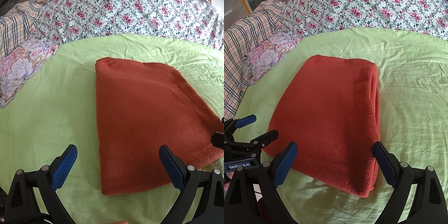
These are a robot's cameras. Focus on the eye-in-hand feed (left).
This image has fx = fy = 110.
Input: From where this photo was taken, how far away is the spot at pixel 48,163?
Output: roughly 17.0 centimetres
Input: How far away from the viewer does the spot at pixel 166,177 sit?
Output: roughly 12.0 centimetres
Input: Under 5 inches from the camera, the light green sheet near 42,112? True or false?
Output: false
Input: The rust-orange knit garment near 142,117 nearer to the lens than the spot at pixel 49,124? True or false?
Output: true
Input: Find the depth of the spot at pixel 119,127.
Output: roughly 16.7 centimetres
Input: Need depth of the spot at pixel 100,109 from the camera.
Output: roughly 19.7 centimetres
